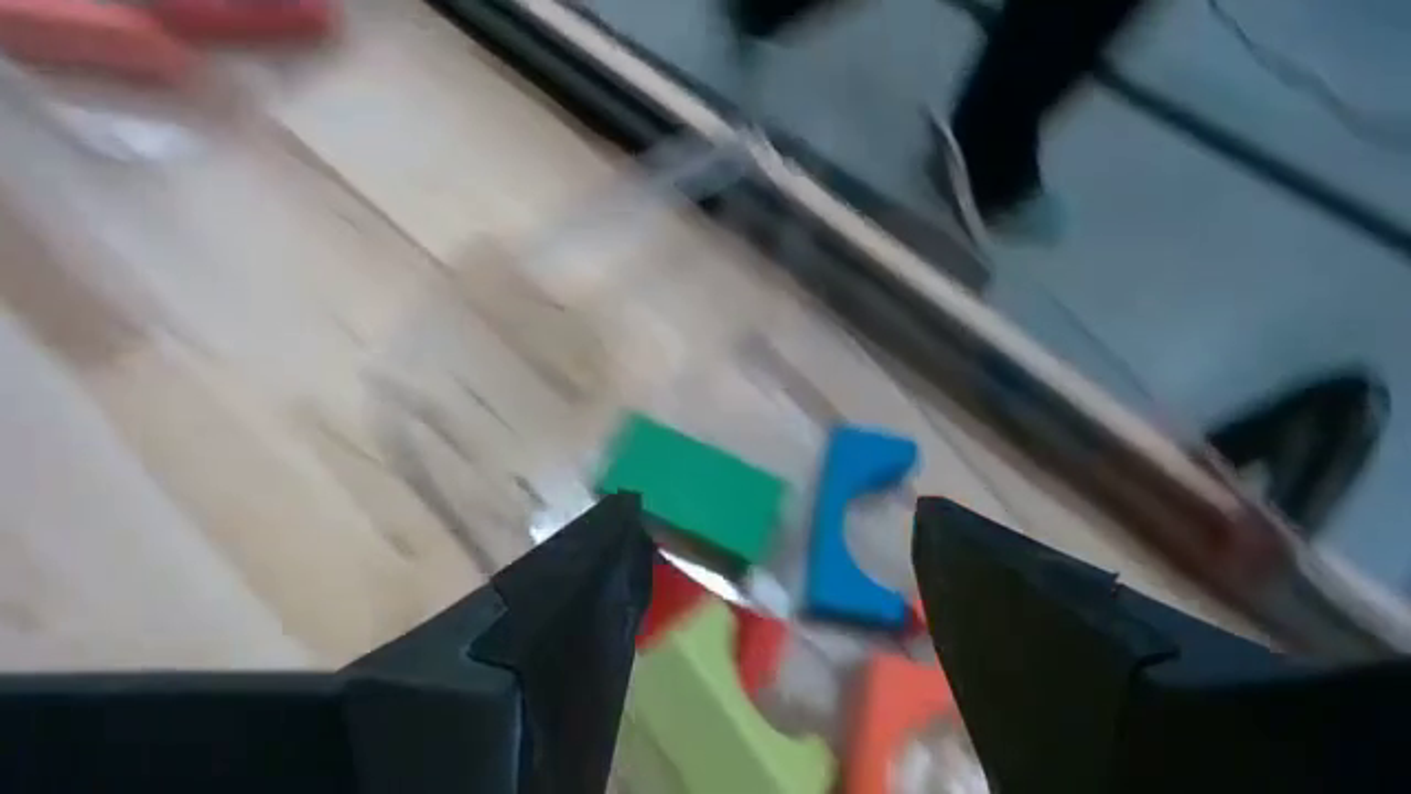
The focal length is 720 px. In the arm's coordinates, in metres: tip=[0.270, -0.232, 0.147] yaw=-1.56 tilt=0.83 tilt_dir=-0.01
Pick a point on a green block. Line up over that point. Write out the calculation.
Green block: at (695, 490)
Spot straight below the gripper: (742, 635)
Error right in the image ≈ -0.015 m
Error up in the image ≈ 0.045 m
Image right, in the arm's axes = (cos(yaw), sin(yaw)) = (cos(-1.56), sin(-1.56)) = (0.011, -1.000)
Image up, in the arm's axes = (-sin(yaw), cos(yaw)) = (1.000, 0.011)
Move = error right × image right + error up × image up = -0.015 × (0.011, -1.000) + 0.045 × (1.000, 0.011) = (0.045, 0.015) m
New position = tip + move = (0.270, -0.232) + (0.045, 0.015) = (0.315, -0.217) m
Distance to move = √(0.045² + 0.015²) = 0.047 m
Lined up already (within 0.02 m)? 0.047 ≥ 0.02, so no
